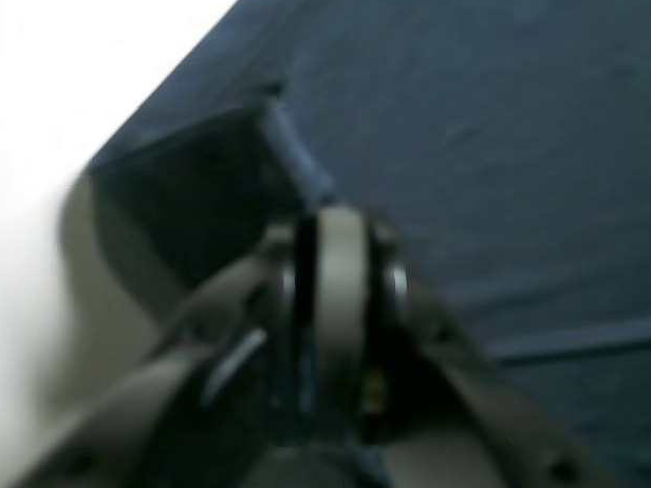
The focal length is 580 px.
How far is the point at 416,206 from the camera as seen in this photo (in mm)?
266

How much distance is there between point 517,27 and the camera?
29.1 centimetres

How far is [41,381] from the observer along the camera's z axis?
20.1cm

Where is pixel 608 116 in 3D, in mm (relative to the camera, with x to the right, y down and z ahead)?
(150, -67, 311)

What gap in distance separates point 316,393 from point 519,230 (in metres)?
0.214

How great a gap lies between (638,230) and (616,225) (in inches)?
0.65

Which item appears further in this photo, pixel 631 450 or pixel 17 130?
pixel 631 450

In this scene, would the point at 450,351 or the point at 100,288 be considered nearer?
the point at 450,351

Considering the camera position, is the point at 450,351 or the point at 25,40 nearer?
the point at 450,351

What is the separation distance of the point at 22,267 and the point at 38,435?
2.37 inches

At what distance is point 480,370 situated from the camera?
0.078m

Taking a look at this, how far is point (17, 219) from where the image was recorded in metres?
0.201

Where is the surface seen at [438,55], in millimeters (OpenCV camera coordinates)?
(52, -86, 273)

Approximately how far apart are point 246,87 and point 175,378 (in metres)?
0.180

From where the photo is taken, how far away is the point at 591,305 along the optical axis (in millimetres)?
303

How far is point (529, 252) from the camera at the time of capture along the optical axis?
0.949ft

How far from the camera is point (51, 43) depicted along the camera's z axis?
0.208m

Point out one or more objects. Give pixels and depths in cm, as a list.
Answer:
- T-shirt (637, 170): 31.7 cm
